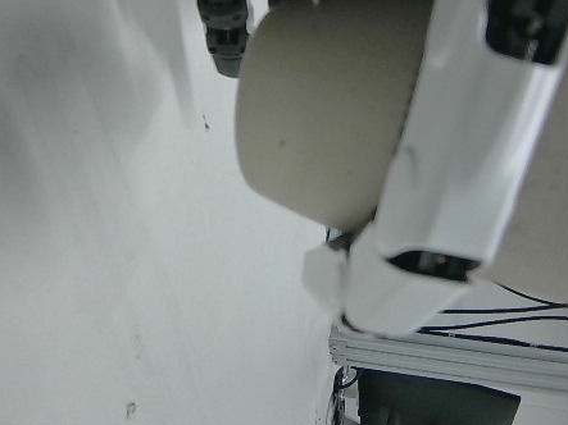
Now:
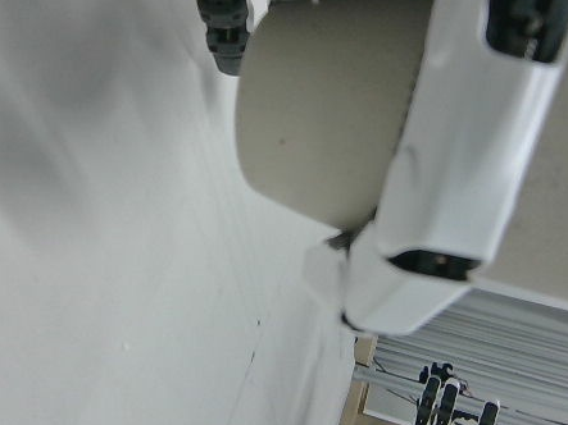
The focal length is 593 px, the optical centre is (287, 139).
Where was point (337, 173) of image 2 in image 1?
moved
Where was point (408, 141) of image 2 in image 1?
moved
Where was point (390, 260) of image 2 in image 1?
on the gripper
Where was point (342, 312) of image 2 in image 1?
on the gripper
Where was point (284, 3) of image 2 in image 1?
on the gripper
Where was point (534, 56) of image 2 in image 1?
on the gripper
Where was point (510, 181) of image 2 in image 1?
moved
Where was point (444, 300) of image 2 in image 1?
on the gripper
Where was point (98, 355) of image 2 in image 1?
out of view
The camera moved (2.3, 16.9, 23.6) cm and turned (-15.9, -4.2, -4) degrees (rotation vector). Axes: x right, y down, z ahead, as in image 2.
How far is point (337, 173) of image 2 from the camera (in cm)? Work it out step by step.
Match in image 1: it moved, so can't triangulate
Estimated depth ≈ 10.6 cm
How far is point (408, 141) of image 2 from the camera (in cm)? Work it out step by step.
Match in image 1: it moved, so can't triangulate
Estimated depth ≈ 8.3 cm
